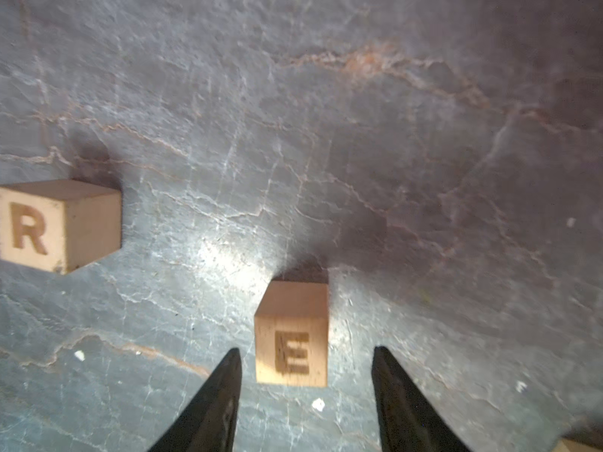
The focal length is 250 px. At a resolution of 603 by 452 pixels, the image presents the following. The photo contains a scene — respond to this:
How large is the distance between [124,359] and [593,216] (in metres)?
0.254

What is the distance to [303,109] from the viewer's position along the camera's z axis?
0.113 metres

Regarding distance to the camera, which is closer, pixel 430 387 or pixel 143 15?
pixel 143 15

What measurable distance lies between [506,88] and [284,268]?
0.403 feet

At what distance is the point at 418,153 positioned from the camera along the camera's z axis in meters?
0.113

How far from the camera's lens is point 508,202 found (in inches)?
4.46

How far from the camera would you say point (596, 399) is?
131 mm

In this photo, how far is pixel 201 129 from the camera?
12.0 centimetres

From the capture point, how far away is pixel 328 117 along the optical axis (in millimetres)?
113

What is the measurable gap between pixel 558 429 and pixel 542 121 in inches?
6.00

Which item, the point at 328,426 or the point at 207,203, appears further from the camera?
the point at 328,426

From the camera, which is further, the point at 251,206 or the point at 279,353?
the point at 251,206

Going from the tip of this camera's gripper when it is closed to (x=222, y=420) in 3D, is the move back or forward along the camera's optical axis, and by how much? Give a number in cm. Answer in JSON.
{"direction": "back", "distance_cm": 1.7}

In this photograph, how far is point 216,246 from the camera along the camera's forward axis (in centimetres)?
13.3

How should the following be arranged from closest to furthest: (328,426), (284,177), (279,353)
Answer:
(279,353)
(284,177)
(328,426)

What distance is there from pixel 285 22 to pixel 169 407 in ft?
0.683

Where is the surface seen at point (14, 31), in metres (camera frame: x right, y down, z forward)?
(-0.134, -0.085, 0.118)

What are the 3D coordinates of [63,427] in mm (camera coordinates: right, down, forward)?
(-159, 126, 174)

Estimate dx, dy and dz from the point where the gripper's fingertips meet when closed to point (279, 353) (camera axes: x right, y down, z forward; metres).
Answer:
(-0.010, -0.002, 0.005)

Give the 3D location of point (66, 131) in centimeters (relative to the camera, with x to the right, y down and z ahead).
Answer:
(-11.7, -4.4, 12.7)

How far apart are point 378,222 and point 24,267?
0.199m

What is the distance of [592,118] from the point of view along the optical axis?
103 millimetres

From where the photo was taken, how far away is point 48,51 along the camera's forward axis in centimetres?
11.9

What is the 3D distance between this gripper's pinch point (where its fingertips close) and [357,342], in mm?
51

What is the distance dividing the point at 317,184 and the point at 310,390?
0.362 ft

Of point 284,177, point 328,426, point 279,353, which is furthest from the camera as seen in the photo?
point 328,426

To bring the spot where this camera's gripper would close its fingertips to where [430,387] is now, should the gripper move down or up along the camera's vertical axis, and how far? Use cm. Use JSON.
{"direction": "down", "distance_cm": 3.3}
